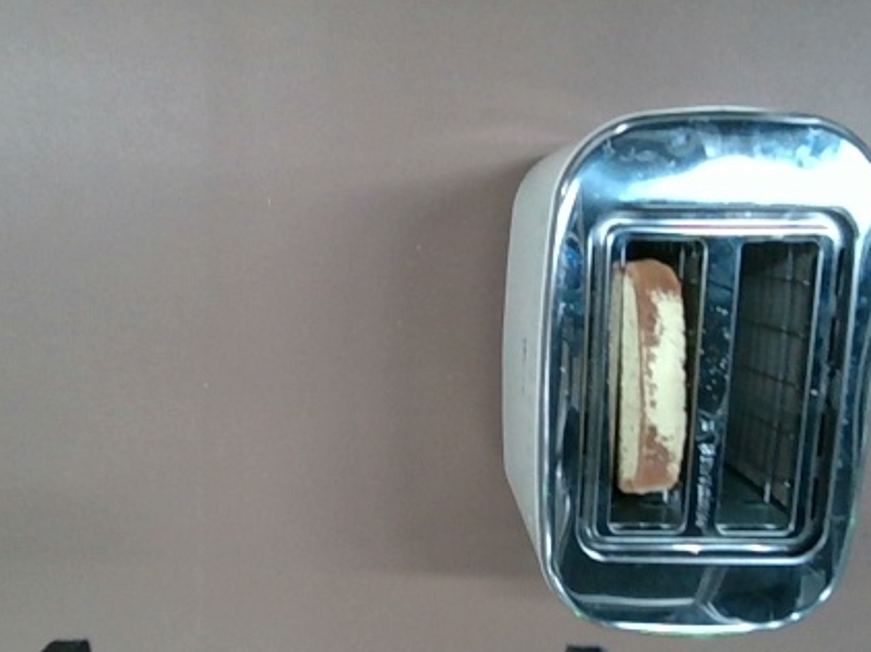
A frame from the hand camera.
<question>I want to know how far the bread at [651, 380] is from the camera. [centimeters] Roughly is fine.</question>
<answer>37 centimeters</answer>
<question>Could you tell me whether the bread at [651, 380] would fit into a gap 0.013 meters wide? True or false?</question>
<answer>false</answer>
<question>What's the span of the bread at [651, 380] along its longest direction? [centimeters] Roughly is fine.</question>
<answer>11 centimeters</answer>
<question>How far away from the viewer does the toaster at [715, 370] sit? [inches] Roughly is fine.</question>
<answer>15 inches</answer>
